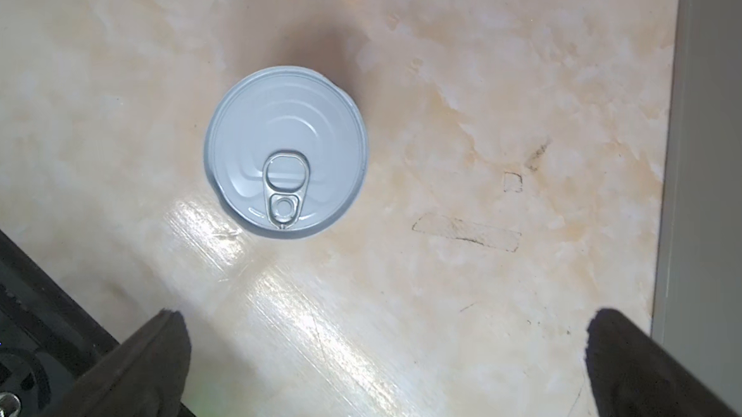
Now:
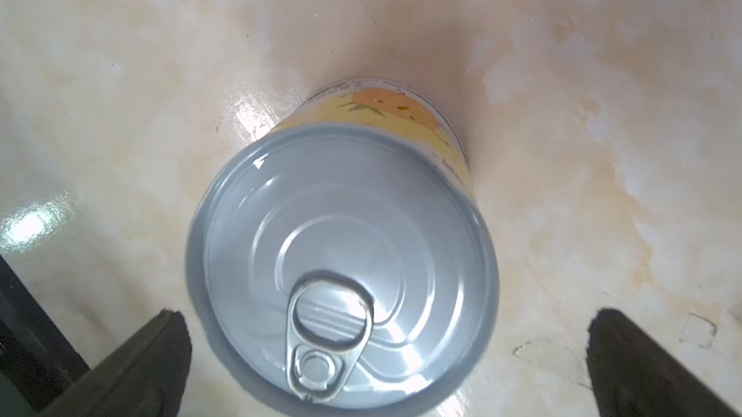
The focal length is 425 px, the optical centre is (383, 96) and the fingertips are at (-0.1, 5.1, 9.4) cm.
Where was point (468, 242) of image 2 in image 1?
[349, 117]
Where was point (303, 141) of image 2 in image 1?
[258, 82]
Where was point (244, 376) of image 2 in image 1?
[243, 224]
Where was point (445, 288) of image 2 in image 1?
[342, 145]
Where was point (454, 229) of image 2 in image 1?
[341, 110]
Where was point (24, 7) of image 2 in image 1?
[50, 73]
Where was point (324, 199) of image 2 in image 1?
[274, 109]
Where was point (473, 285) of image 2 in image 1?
[356, 140]
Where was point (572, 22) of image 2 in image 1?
[396, 18]
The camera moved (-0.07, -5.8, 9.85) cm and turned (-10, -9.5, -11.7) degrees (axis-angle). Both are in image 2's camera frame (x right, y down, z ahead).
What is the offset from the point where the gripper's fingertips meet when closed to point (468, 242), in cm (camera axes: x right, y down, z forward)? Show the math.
In image 1: (349, 117)
Lens distortion: small
Without the rotation = (349, 117) rotated by (10, 9.5, 11.7) degrees = (423, 43)
Parallax in y = 43 − 242 = -199 px
Pixels from centre = 43 − 96 = -53 px
Depth = (focal length × move down − pixels from centre × move ahead) ÷ parallax = (425 × (-5.8) − (-53) × 9.85) ÷ (-199) = (-2465 − (-522.05)) ÷ (-199) = -1942.95 ÷ (-199) = 9.8 cm
Right of the camera ≈ 2.0 cm
Down from the camera ≈ 3.1 cm
Offset = (right, down, depth) − fingertips = (2.0, 3.1, 9.8) − (-0.1, 5.1, 9.4) = (2.1, -2.0, 0.4) cm
Between the fingers? maybe
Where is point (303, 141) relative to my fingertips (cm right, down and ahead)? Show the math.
In image 1: (258, 82)
Lens distortion: small
Without the rotation = (258, 82) rotated by (10, 9.5, 11.7) degrees = (342, -9)
Parallax in y = -9 − 141 = -150 px
Pixels from centre = -9 − 96 = -105 px
Depth = (focal length × move down − pixels from centre × move ahead) ÷ parallax = (425 × (-5.8) − (-105) × 9.85) ÷ (-150) = (-2465 − (-1034.25)) ÷ (-150) = -1430.75 ÷ (-150) = 9.5 cm
Right of the camera = (x − centre x) × depth ÷ focal length = (303 − 383) × 9.5 ÷ 425 = -1.8 cm
Down from the camera = (y − centre y) × depth ÷ focal length = (141 − 96) × 9.5 ÷ 425 = 1.0 cm
Offset = (right, down, depth) − fingertips = (-1.8, 1.0, 9.5) − (-0.1, 5.1, 9.4) = (-1.7, -4.1, 0.1) cm
Between the fingers? no
